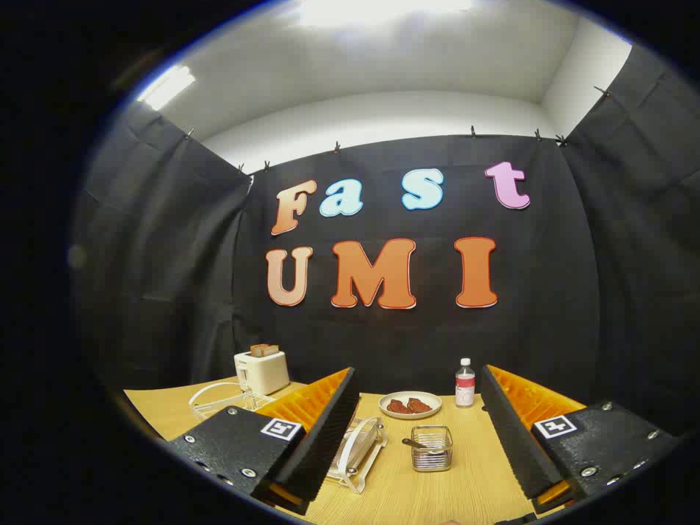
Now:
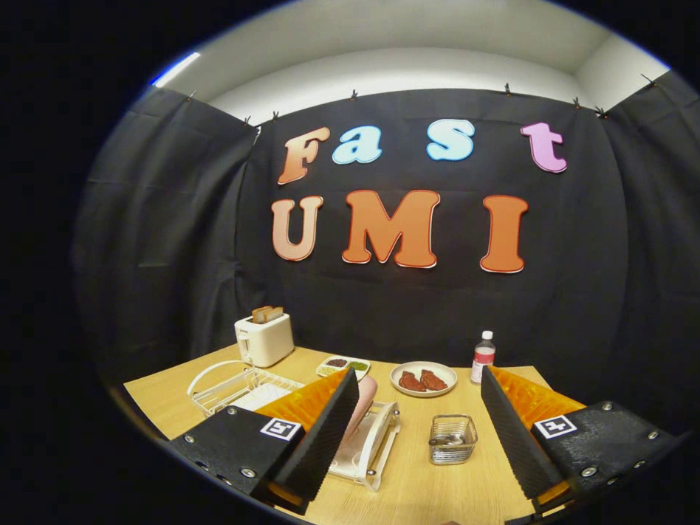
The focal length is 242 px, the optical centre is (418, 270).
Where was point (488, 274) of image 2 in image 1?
[464, 310]
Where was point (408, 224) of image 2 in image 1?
[389, 271]
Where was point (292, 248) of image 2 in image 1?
[285, 294]
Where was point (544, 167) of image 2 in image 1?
[508, 206]
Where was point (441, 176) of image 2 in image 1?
[415, 225]
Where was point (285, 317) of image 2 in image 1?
[280, 354]
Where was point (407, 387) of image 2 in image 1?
[394, 411]
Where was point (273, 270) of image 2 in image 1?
[268, 314]
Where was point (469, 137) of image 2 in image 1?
[439, 185]
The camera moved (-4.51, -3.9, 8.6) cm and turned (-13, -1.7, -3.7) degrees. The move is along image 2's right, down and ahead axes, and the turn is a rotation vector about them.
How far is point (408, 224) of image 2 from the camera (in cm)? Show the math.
In image 1: (389, 271)
Lens distortion: too large to triangulate
Depth by eye ~ 82.5 cm
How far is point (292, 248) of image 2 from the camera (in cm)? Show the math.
In image 1: (285, 294)
Lens distortion: too large to triangulate
Depth by eye ~ 92.2 cm
